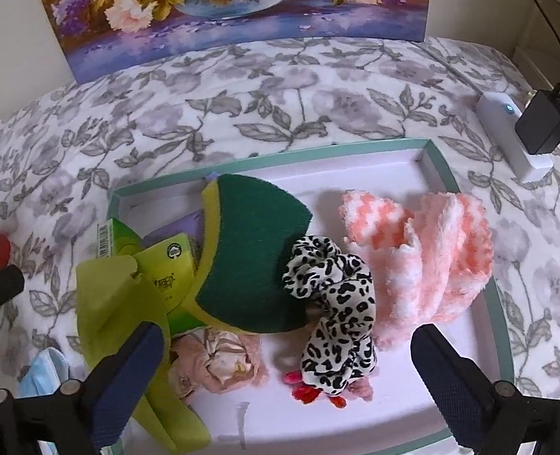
Q: How far back from the green sponge near x=250, y=254 is the surface at x=464, y=158 along the optical axis? A rough figure will do. Use a full sentence.
A: Compared with the green sponge near x=250, y=254, the surface at x=464, y=158 is farther from the lens by 86 mm.
Q: Please estimate how far the surface at x=456, y=403 lies from the surface at x=324, y=234. A rough figure will do. Use a full sentence.
A: Measured in 3D, the distance from the surface at x=456, y=403 to the surface at x=324, y=234 is 177 mm.
Q: I need to know: is the pink-and-white fluffy sock near x=429, y=254 nearer the camera than the green-rimmed tray near x=448, y=172 is? True or false?
A: True
Q: The lime cloth near x=119, y=297 — depth? A rough figure will do. Tell me briefly.
A: The lime cloth near x=119, y=297 sits 159 mm from the camera.
Q: Under 280 mm from the camera, the beige scrunchie near x=216, y=360? True or false?
A: True
